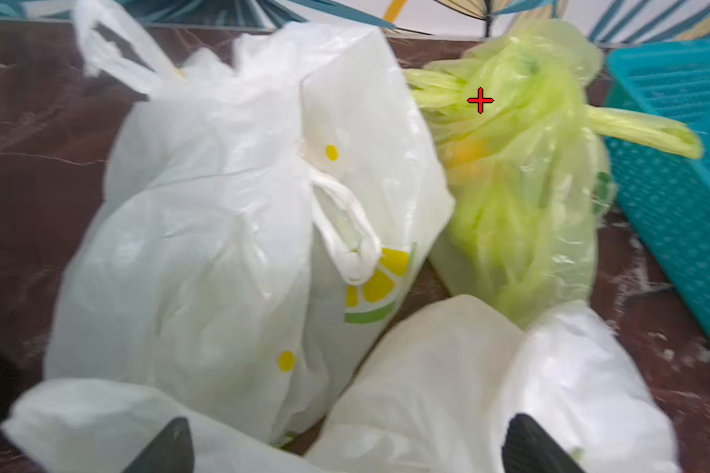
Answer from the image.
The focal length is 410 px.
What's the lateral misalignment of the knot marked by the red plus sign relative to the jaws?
10.0 cm right.
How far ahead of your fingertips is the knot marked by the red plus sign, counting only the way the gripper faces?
Around 25.0 cm.
